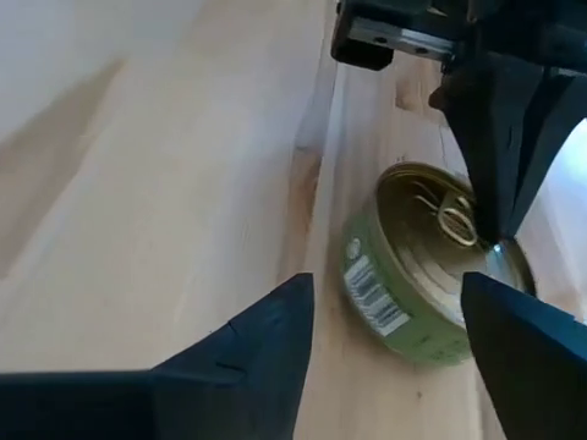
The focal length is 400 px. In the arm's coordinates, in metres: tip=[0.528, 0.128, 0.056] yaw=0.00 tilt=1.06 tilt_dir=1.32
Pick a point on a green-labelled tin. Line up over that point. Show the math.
Green-labelled tin: at (412, 249)
Where the gripper would land: (316, 355)
Error right in the image ≈ 0.023 m
Error up in the image ≈ 0.032 m
Image right, in the arm's axes = (cos(yaw), sin(yaw)) = (cos(0.00), sin(0.00)) = (1.000, 0.000)
Image up, in the arm's axes = (-sin(yaw), cos(yaw)) = (0.000, 1.000)
Move = error right · image right + error up · image up = 0.023 · (1.000, 0.000) + 0.032 · (0.000, 1.000) = (0.023, 0.032) m
New position = tip + move = (0.528, 0.128) + (0.023, 0.032) = (0.551, 0.160) m
Length of the move = √(0.023² + 0.032²) = 0.039 m
Lined up to begin with (within 0.02 m)? 0.039 ≥ 0.02, so no
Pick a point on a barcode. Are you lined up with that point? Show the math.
Barcode: at (374, 301)
Where the gripper would land: (316, 355)
Error right in the image ≈ 0.015 m
Error up in the image ≈ 0.016 m
Image right, in the arm's axes = (cos(yaw), sin(yaw)) = (cos(0.00), sin(0.00)) = (1.000, 0.000)
Image up, in the arm's axes = (-sin(yaw), cos(yaw)) = (0.000, 1.000)
Move = error right · image right + error up · image up = 0.015 · (1.000, 0.000) + 0.016 · (0.000, 1.000) = (0.015, 0.016) m
New position = tip + move = (0.528, 0.128) + (0.015, 0.016) = (0.543, 0.144) m
Length of the move = √(0.015² + 0.016²) = 0.022 m
Lined up (within 0.02 m)? 0.022 ≥ 0.02, so no
